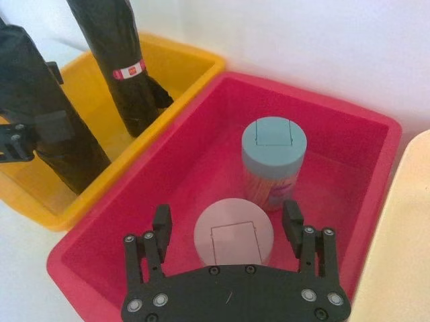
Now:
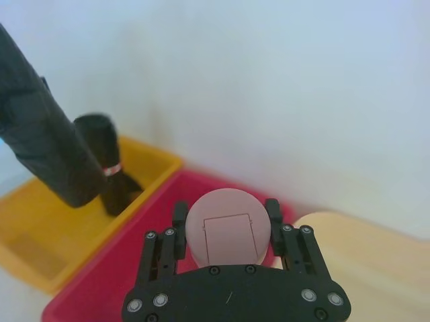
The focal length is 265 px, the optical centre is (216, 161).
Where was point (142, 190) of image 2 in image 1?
[171, 100]
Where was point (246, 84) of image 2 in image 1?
out of view
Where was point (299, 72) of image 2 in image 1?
out of view
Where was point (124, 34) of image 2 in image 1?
out of view
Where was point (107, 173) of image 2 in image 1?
[124, 75]
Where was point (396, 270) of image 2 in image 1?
out of view
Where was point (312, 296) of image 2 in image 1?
on the gripper
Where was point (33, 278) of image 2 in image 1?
[36, 211]
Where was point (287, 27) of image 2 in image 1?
out of view
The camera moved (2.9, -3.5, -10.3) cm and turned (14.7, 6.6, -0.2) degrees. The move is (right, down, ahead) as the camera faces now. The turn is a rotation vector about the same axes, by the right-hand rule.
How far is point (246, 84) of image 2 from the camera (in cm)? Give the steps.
Match in image 1: out of view, so can't triangulate
Depth by eye ≈ 29.5 cm
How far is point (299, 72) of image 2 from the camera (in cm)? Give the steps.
Match in image 1: out of view, so can't triangulate
Depth by eye ≈ 25.7 cm
